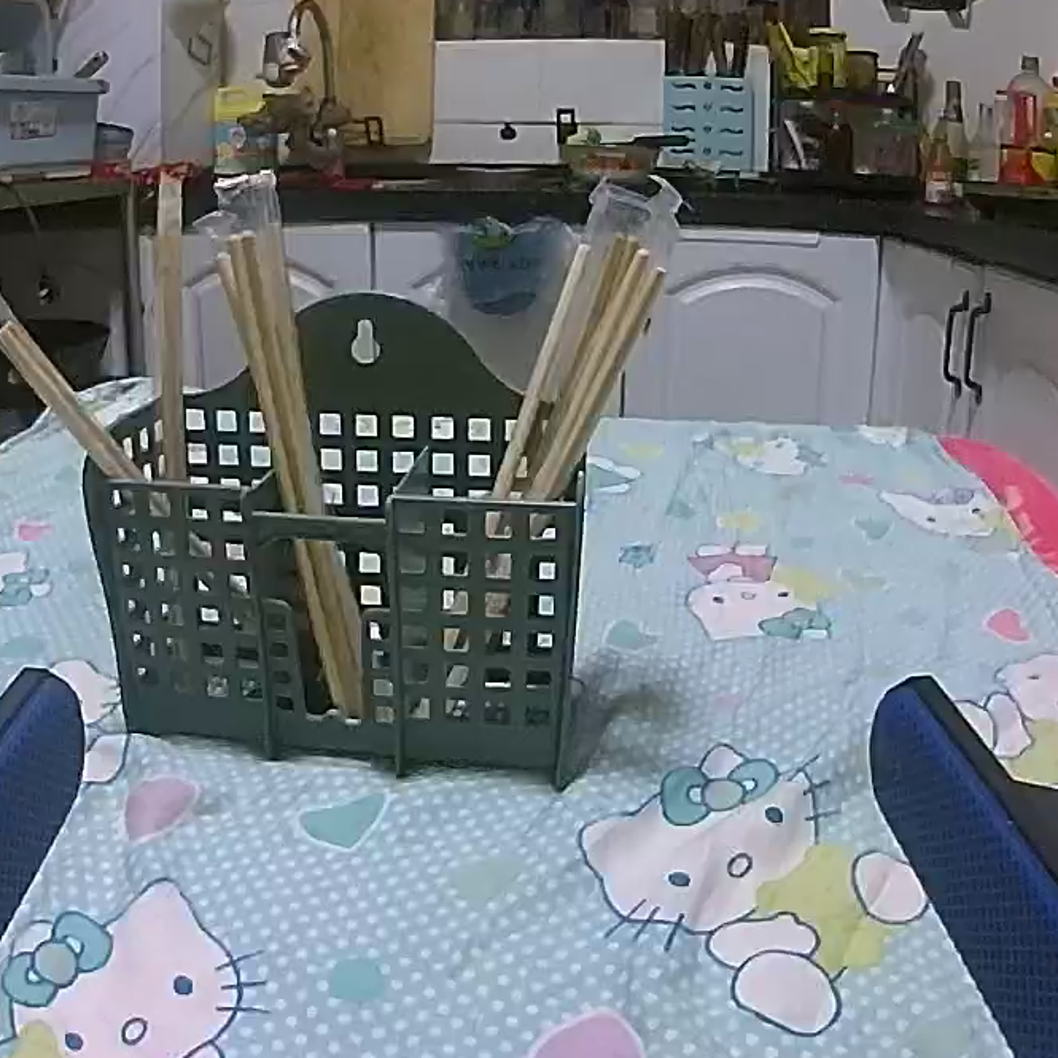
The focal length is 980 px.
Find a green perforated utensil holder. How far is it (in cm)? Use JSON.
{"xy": [463, 579], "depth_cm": 31.8}
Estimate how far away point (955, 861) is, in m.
0.083
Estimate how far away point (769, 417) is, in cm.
152.2
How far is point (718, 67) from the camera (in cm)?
192.2
